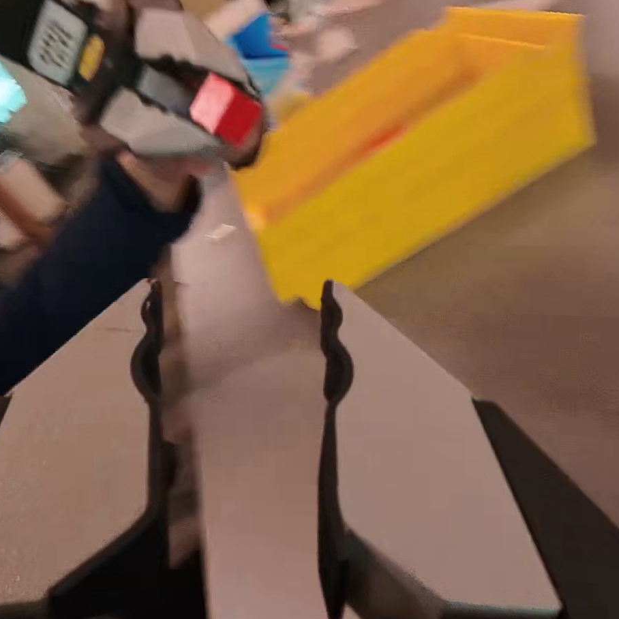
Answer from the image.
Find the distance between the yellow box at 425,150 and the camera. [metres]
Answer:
Roughly 0.451 metres from the viewpoint.
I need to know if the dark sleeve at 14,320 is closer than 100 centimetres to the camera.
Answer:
yes
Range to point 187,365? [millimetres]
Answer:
I'd estimate 555 millimetres.
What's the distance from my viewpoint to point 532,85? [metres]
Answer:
Its depth is about 0.445 metres.
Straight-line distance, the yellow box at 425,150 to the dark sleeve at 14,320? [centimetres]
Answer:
Somewhere around 38.7 centimetres.
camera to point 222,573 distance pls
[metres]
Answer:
It's roughly 0.339 metres from the lens.
